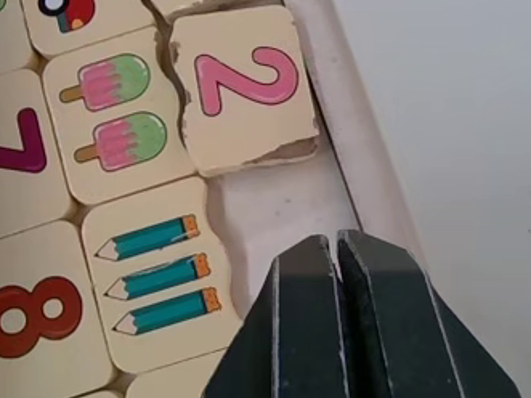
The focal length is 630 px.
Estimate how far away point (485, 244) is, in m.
0.13
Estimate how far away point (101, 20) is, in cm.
14.2
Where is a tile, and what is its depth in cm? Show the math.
Position in the image: (116, 109)
Opposite edges: (57, 135), (179, 99)
Apparent size = sqrt((179 - 57)**2 + (135 - 99)**2) = 127 px
True size ~ 2.7 cm
Distance = focal length * true size / apparent size = 630 * 2.7 / 127 = 13.4 cm
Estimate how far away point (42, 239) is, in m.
0.13
